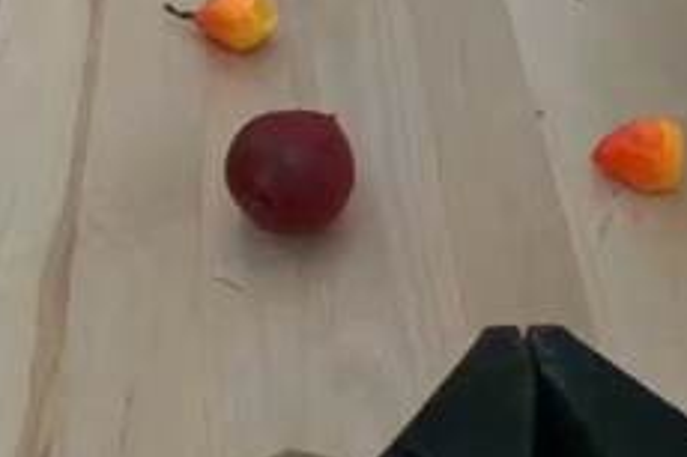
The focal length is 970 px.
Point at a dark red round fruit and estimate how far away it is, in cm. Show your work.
Position in the image: (291, 159)
Edges: (225, 171), (353, 171)
Apparent span = 353 - 225 = 128 px
True span ≈ 4.6 cm
Depth = focal length · true span / apparent span = 970 · 4.6 / 128 = 34.9 cm
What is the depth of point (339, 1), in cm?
45.7
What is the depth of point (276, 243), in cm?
36.4
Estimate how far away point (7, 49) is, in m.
0.42
